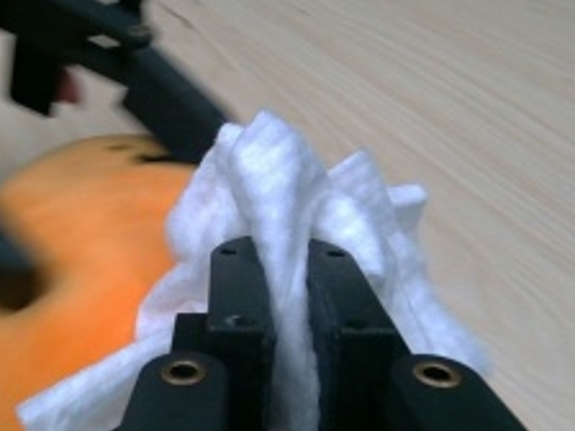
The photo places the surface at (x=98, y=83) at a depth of 0.348 m.
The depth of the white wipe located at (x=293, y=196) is 0.110 m.
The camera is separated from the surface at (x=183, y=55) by 0.376 m.
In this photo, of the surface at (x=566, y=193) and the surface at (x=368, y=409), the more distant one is the surface at (x=566, y=193).
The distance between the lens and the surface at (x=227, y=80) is 0.355 m.
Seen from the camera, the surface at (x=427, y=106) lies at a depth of 0.346 m.
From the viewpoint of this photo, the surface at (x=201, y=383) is 0.063 m away.
